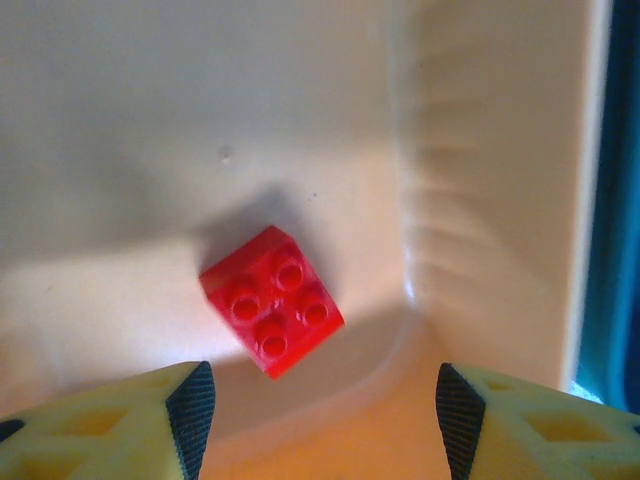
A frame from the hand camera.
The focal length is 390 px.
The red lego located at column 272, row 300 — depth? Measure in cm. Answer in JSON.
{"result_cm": 12.1}

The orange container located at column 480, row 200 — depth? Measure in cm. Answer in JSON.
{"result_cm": 12.9}

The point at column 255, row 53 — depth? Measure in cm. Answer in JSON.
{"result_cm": 11.9}

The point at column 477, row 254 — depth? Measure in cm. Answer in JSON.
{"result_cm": 13.5}

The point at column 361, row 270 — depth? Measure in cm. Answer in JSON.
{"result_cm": 15.3}

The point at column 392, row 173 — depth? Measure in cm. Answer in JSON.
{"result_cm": 14.8}

